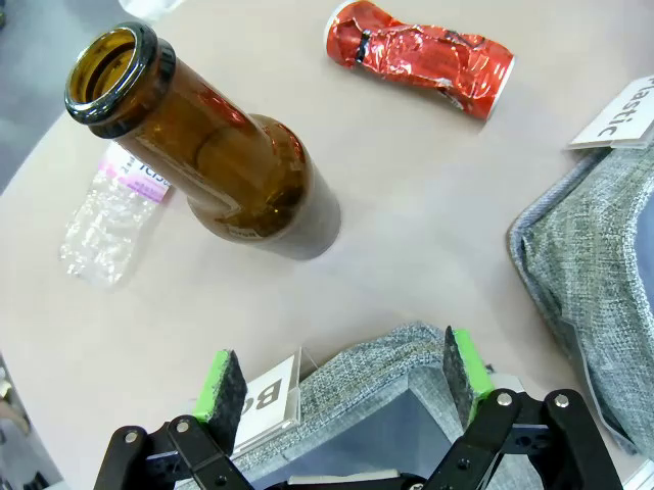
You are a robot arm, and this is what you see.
depth to the point at (x=144, y=245) ... 26.7 cm.
the point at (x=130, y=28) depth from viewpoint ... 7.1 cm.
camera range to the point at (x=511, y=274) ... 22.5 cm.
the point at (x=621, y=284) vs the point at (x=42, y=386) farther ... The point at (x=42, y=386).
the point at (x=445, y=87) distance from viewpoint ... 21.3 cm.
camera range to the point at (x=618, y=147) ... 16.8 cm.
